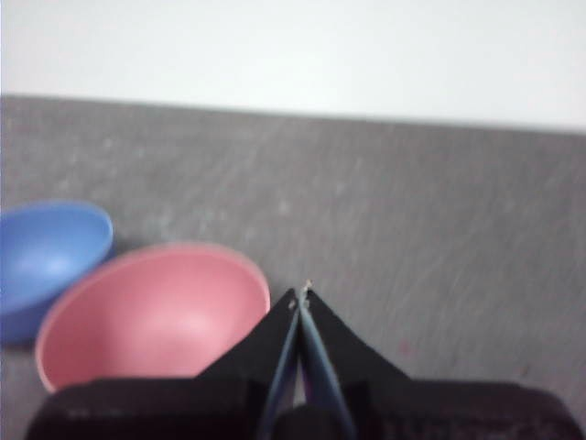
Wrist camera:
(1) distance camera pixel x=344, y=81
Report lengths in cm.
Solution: Close to 75.0 centimeters.
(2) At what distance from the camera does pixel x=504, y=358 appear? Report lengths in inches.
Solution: It's roughly 12.9 inches from the lens.
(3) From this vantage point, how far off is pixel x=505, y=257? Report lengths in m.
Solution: It's 0.428 meters away.
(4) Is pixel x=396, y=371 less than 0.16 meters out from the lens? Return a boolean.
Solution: True
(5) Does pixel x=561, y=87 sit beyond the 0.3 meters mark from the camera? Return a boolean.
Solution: True
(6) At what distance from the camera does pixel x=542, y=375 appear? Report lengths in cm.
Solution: 31.4 centimeters from the camera.
